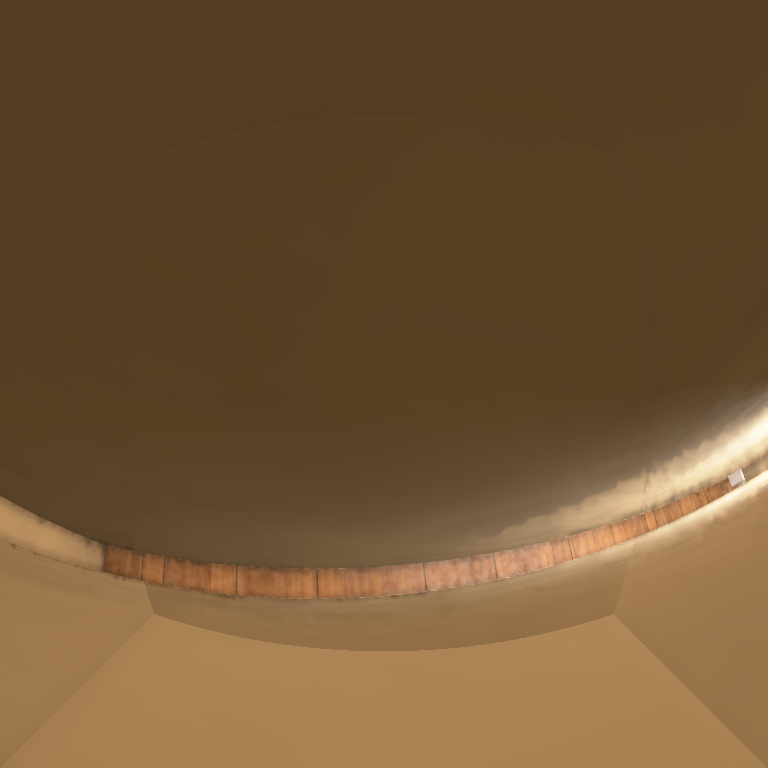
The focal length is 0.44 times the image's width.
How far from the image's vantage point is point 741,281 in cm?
13.5

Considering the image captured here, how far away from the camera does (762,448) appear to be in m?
1.061

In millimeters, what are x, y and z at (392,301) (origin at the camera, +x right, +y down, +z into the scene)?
(4, -37, 149)

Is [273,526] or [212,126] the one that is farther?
[273,526]

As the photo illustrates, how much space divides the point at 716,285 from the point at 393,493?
0.379m

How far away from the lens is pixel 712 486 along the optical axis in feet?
6.131

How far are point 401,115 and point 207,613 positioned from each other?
1.168 ft

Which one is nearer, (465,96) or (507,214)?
(465,96)

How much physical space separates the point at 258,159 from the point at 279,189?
14 mm

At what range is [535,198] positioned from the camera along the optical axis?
10.8 centimetres

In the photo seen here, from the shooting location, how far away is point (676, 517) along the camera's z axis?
1.673 m

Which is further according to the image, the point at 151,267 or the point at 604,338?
the point at 604,338

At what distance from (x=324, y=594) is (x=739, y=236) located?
5.207ft

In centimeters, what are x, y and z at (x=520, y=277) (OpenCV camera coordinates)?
(6.2, -4.8, 14.1)

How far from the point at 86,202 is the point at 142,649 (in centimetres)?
16.0

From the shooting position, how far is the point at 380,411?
8.97 inches

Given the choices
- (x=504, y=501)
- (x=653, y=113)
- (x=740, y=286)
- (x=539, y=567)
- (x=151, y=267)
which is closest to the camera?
(x=653, y=113)

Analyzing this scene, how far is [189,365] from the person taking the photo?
0.560 feet

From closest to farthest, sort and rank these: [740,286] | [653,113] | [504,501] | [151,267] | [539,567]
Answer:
[653,113]
[151,267]
[740,286]
[504,501]
[539,567]

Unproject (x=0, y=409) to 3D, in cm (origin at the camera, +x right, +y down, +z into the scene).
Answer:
(-38.6, 2.6, 18.3)

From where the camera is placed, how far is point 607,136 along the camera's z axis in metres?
0.082

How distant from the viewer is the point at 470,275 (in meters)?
0.139

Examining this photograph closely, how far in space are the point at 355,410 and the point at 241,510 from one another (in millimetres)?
318
